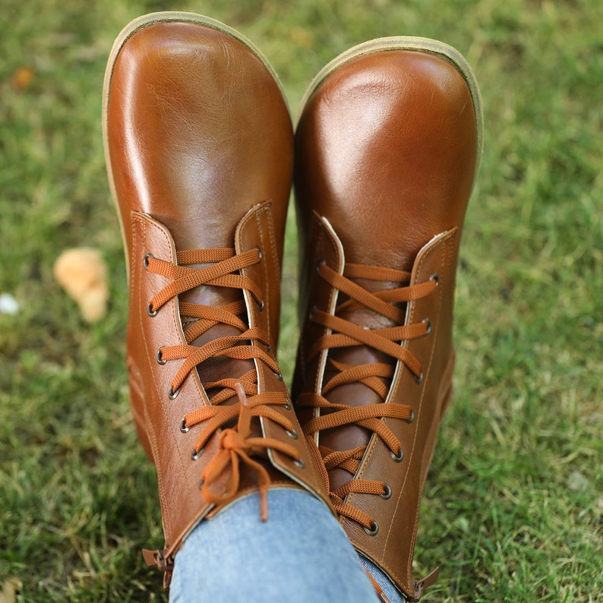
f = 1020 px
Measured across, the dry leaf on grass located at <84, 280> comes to 3 centimetres.
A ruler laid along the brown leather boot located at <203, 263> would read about 29 centimetres.
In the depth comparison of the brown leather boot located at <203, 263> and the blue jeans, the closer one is the blue jeans.
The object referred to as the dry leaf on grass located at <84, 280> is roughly 5 centimetres long.
